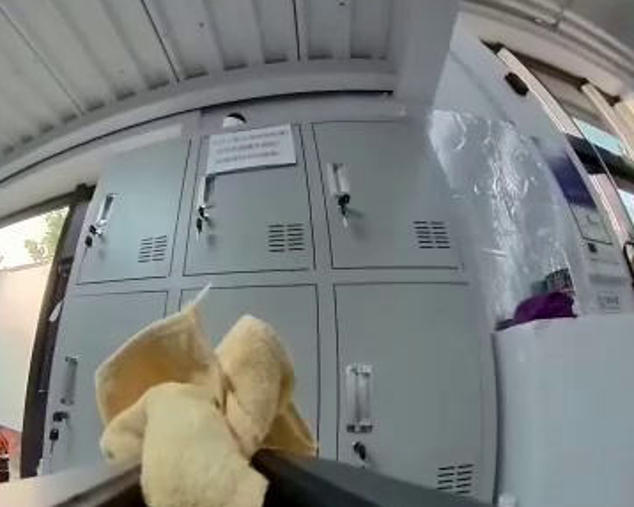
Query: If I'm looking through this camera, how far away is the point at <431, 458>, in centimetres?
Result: approx. 36.4 centimetres
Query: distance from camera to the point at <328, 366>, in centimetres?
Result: approx. 42.3 centimetres
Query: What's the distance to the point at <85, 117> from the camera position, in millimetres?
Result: approx. 1332 millimetres
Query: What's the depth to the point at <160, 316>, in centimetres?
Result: approx. 43.7 centimetres
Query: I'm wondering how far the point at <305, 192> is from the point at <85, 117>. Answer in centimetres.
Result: approx. 183.5 centimetres
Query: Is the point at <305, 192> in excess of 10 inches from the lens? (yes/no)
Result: yes
